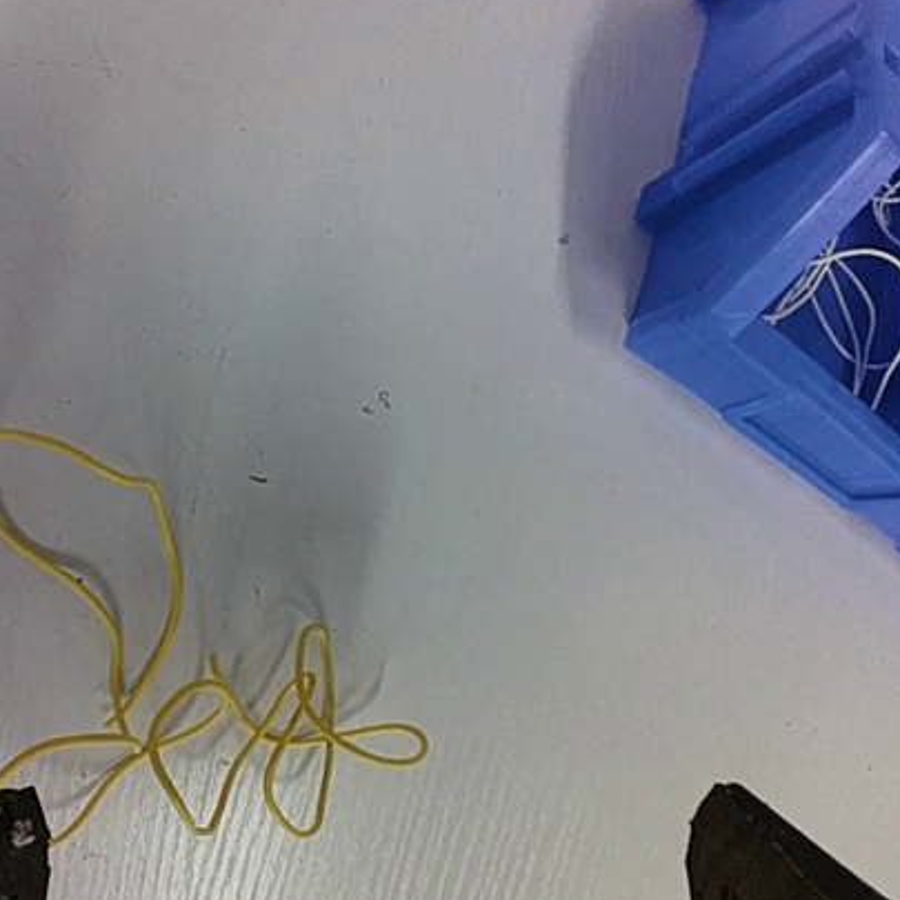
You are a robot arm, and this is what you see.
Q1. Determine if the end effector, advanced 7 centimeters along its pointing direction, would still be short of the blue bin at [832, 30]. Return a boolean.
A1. True

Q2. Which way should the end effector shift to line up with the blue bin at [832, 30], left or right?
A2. Right

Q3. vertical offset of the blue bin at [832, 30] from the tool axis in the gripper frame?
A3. 12.6 centimeters up

